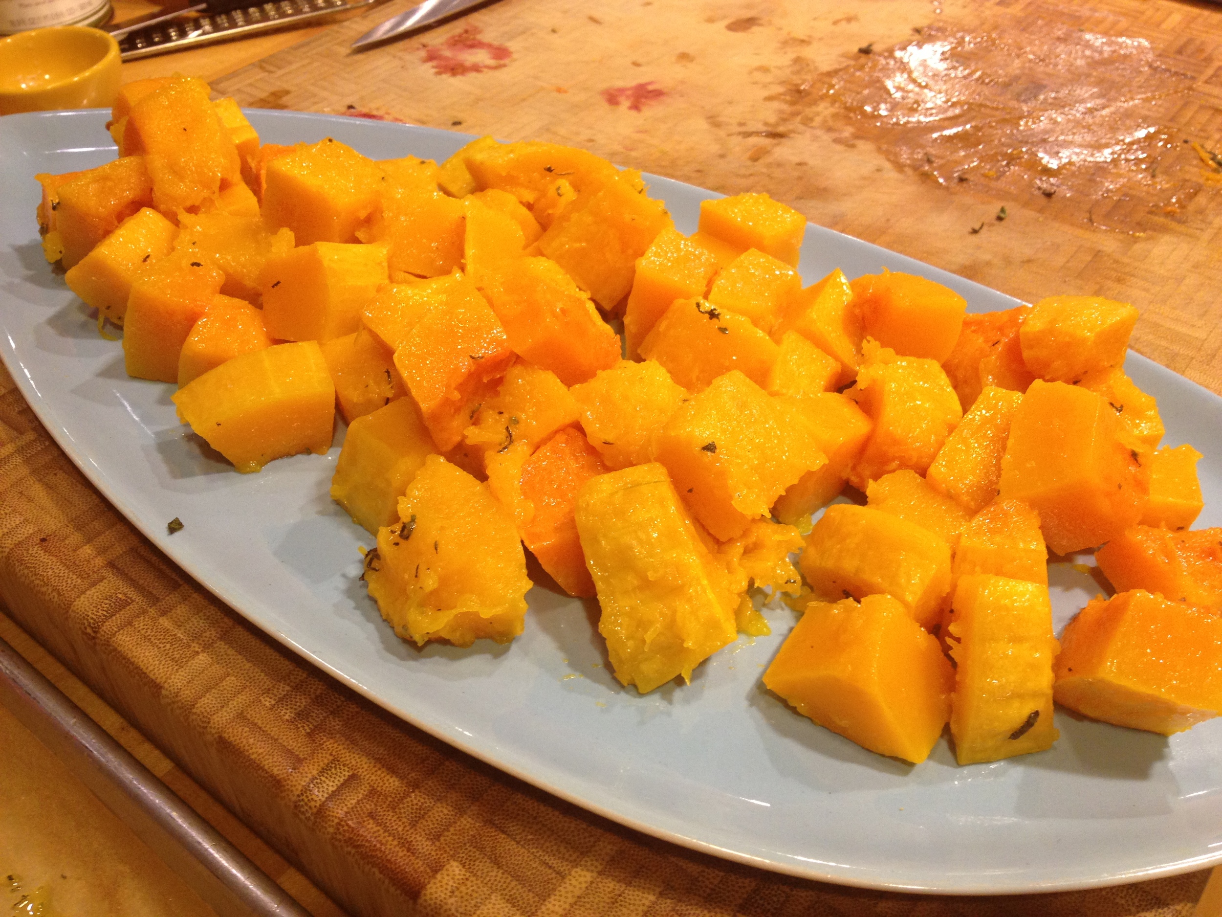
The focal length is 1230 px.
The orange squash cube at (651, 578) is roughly 0.8 in across.
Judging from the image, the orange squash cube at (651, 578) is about 1.5 in long.
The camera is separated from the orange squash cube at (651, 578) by 8.4 in.
